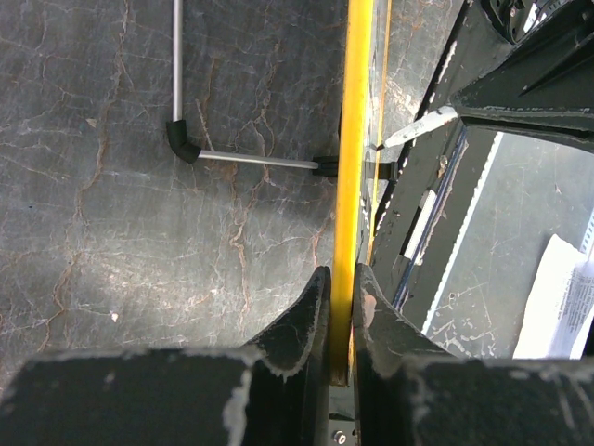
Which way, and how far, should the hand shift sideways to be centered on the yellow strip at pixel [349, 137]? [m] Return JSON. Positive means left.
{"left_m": -0.003}
